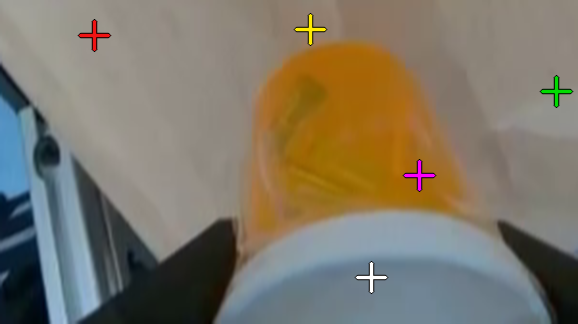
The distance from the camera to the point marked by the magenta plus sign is 8.6cm.
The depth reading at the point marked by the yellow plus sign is 14.3cm.
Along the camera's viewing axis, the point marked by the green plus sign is 14.7cm out.
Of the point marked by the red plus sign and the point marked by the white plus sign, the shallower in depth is the point marked by the white plus sign.
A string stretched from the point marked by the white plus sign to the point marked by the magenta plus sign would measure 2.2cm.
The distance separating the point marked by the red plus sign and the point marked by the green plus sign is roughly 11.1cm.
